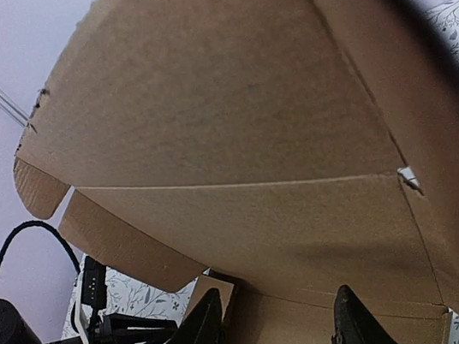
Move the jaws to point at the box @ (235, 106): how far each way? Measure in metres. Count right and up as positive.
(-0.009, +0.069)
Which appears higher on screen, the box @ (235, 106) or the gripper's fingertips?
the box @ (235, 106)
